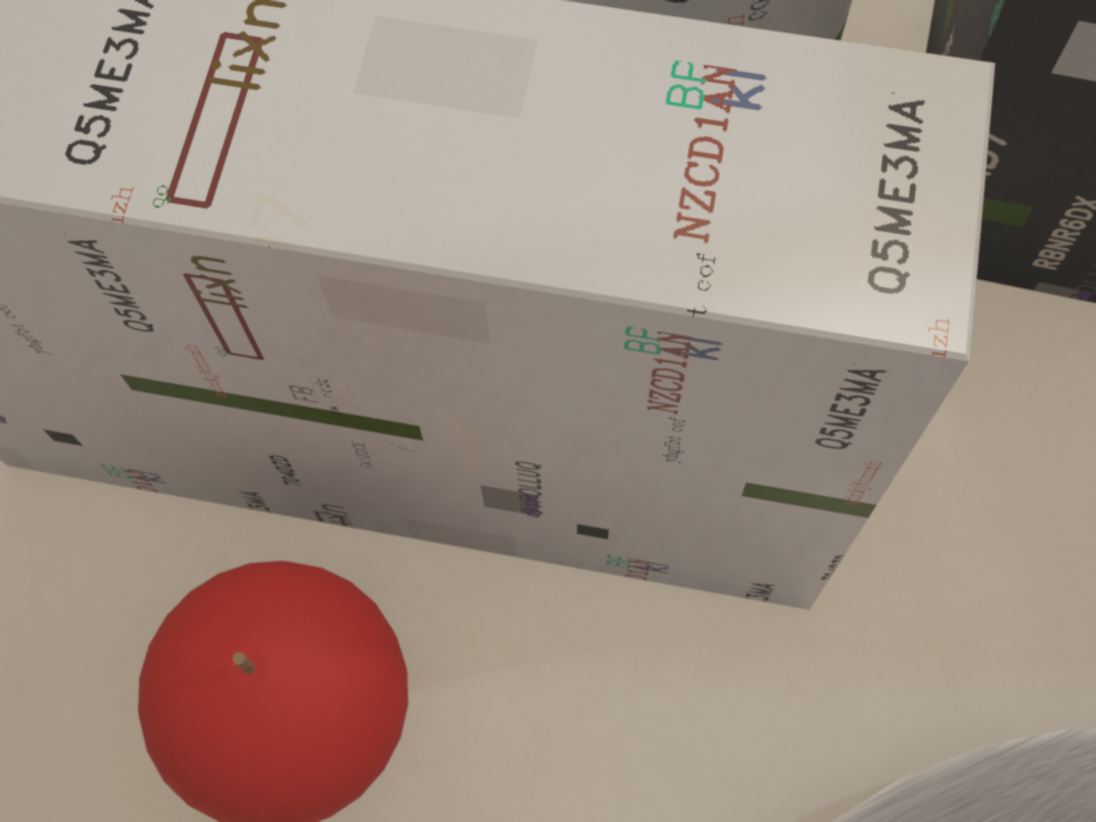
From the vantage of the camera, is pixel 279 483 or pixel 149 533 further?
pixel 149 533

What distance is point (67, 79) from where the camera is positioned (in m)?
0.232

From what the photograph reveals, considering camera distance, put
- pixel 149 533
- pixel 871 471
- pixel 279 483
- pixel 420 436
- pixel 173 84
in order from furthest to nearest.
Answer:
1. pixel 149 533
2. pixel 279 483
3. pixel 420 436
4. pixel 871 471
5. pixel 173 84

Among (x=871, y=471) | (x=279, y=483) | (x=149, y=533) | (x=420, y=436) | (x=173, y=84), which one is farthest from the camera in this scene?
(x=149, y=533)

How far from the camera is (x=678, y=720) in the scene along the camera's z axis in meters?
0.345

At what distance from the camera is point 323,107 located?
0.753 ft

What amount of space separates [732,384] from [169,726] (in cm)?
14.5

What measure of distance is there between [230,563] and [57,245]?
0.469 ft

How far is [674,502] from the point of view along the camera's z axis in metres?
0.298

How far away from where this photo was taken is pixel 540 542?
1.127 ft

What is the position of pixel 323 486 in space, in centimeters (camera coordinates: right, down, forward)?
(-5.3, 1.8, 33.5)

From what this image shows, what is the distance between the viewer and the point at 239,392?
0.285m

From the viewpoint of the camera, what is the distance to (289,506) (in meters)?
0.357

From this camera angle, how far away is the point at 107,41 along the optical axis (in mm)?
235

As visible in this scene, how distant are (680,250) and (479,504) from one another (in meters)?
0.121

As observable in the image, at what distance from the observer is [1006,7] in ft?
0.945

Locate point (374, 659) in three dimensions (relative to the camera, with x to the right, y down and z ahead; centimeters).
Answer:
(-3.8, 5.4, 30.7)

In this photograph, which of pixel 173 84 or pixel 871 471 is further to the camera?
pixel 871 471

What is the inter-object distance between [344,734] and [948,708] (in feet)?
0.488

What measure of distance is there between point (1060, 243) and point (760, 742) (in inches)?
5.85

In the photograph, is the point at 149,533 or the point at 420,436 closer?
the point at 420,436

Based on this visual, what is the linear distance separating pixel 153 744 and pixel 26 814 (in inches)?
2.36

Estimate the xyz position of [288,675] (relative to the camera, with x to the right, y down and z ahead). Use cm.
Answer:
(-5.5, 5.5, 29.6)
